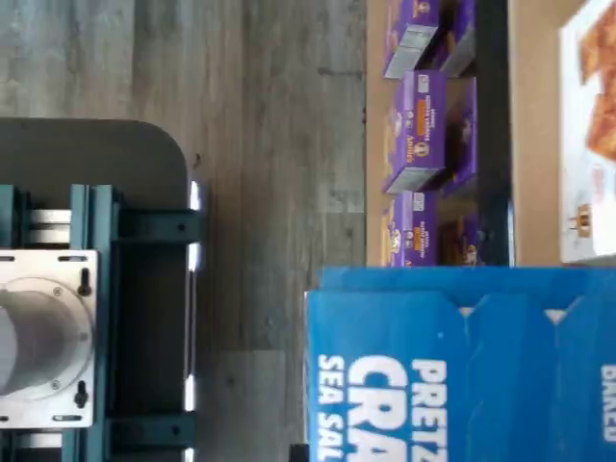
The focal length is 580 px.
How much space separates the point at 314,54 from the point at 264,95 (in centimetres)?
12.2

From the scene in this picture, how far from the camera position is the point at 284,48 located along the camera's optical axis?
1080 millimetres

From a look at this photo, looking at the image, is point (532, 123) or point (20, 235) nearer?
point (532, 123)

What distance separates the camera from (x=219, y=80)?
1067 mm

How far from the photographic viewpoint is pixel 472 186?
2.840 ft

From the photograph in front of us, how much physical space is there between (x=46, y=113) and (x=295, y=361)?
628 mm

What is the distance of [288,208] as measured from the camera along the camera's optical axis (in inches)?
41.25

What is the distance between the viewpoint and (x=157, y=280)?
69.8 cm

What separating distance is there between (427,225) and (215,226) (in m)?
0.418

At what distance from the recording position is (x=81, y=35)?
3.495ft

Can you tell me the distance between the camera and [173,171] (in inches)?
27.97

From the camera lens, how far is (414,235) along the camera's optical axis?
30.78 inches

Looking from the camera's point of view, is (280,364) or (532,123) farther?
(280,364)

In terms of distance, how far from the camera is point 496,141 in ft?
1.212

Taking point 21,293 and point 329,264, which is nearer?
point 21,293

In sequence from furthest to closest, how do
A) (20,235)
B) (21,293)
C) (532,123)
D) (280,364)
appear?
(280,364) → (20,235) → (21,293) → (532,123)

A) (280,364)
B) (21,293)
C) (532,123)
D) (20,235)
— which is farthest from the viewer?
(280,364)

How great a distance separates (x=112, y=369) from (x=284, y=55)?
670 mm

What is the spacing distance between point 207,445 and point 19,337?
22.42 inches

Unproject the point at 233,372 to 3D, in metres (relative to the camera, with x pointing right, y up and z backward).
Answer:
(-0.144, -0.227, -1.011)

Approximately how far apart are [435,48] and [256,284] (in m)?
0.509

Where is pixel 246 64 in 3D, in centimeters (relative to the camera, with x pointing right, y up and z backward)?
(-12.8, 32.7, -107.3)

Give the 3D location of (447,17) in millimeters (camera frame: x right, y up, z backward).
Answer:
(208, 354, -927)
